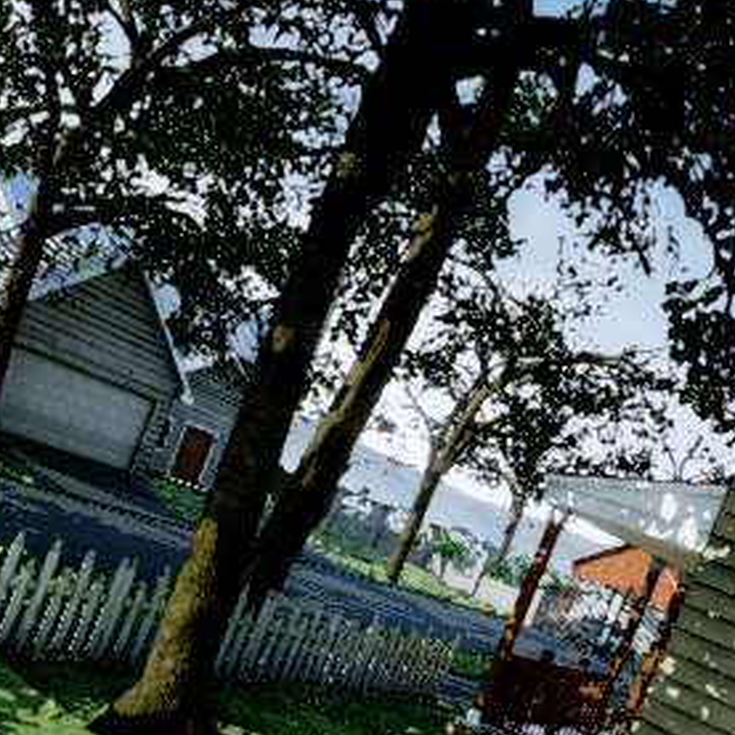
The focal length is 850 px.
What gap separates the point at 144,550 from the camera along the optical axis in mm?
16357

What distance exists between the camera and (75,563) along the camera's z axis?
1220cm

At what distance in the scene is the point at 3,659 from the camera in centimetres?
706

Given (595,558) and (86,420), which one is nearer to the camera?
(86,420)

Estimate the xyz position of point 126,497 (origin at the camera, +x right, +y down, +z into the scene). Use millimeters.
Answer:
(-6796, 3768, 23284)

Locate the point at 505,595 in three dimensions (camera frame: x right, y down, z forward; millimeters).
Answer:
(6098, 10358, 36813)

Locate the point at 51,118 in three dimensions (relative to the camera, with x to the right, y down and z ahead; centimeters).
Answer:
(-612, -460, 1726)

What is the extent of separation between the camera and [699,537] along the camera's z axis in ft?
28.3

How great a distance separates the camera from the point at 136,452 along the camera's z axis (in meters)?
26.4

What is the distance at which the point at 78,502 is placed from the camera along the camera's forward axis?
63.6 ft

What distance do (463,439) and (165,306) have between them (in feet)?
43.7

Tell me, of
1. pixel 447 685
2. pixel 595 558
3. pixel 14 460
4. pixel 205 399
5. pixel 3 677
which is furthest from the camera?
pixel 595 558

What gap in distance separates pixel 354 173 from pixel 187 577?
3.38 metres

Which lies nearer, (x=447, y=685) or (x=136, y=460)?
(x=447, y=685)

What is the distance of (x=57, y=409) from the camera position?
24345mm

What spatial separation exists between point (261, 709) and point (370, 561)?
27031 mm

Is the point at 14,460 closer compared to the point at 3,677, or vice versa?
the point at 3,677

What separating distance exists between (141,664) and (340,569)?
20.1 metres

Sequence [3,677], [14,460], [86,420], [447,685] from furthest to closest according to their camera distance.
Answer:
[86,420] → [14,460] → [447,685] → [3,677]

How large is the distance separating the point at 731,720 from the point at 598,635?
1090 inches

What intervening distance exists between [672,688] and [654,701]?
236 mm

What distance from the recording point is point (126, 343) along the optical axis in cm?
2550

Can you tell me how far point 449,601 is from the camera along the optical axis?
1259 inches
